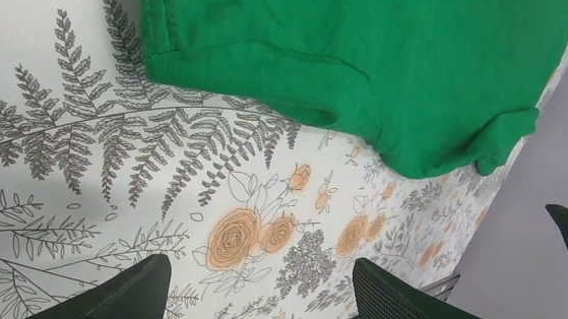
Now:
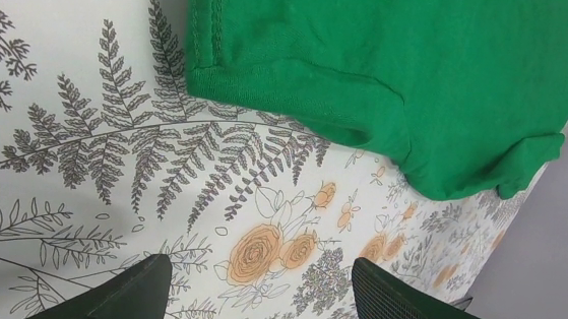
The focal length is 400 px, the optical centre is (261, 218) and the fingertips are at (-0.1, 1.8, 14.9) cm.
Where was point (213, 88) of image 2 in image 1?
[173, 74]
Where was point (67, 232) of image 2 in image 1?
[39, 223]
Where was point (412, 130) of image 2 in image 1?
[381, 109]
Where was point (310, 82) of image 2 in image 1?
[271, 64]
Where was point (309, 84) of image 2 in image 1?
[270, 66]
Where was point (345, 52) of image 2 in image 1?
[306, 33]
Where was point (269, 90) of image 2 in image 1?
[230, 73]
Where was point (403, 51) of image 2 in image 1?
[366, 30]
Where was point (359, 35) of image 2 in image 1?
[318, 15]
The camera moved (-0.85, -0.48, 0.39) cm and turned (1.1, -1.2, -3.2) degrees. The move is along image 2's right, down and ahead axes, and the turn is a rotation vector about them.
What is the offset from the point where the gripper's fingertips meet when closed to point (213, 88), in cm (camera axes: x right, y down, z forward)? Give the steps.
Same point in image 1: (173, 74)
Lens distortion: small
With the camera's turn undone = (173, 74) rotated by (-1.1, 1.2, 3.2) degrees = (190, 79)
Parallax in x = 190 - 213 = -23 px
Pixels from centre = 190 - 261 = -71 px
Depth = (focal length * move right - pixels from centre * move ahead) / parallax = (400 * (-0.85) - (-71) * 0.39) / (-23) = (-340 - (-27.69)) / (-23) = -312.31 / (-23) = 13.6 cm
Right of the camera = (x - centre x) * depth / focal length = (213 - 261) * 13.6 / 400 = -1.6 cm
Down from the camera = (y - centre y) * depth / focal length = (88 - 218) * 13.6 / 400 = -4.4 cm
From the fingertips = (right, down, depth) - fingertips = (-1.6, -4.4, 13.6) - (-0.1, 1.8, 14.9) = (-1.5, -6.2, -1.3) cm
Between the fingers? no
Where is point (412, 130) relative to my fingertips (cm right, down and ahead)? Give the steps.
Same point in image 1: (381, 109)
Lens distortion: small
With the camera's turn undone = (381, 109) rotated by (-1.1, 1.2, 3.2) degrees = (395, 124)
Parallax in x = 395 - 412 = -17 px
Pixels from centre = 395 - 261 = 134 px
Depth = (focal length * move right - pixels from centre * move ahead) / parallax = (400 * (-0.85) - 134 * 0.39) / (-17) = (-340 - 52.26) / (-17) = -392.26 / (-17) = 23.1 cm
Right of the camera = (x - centre x) * depth / focal length = (412 - 261) * 23.1 / 400 = 8.7 cm
Down from the camera = (y - centre y) * depth / focal length = (130 - 218) * 23.1 / 400 = -5.1 cm
From the fingertips = (right, down, depth) - fingertips = (8.7, -5.1, 23.1) - (-0.1, 1.8, 14.9) = (8.8, -6.9, 8.2) cm
Between the fingers? no
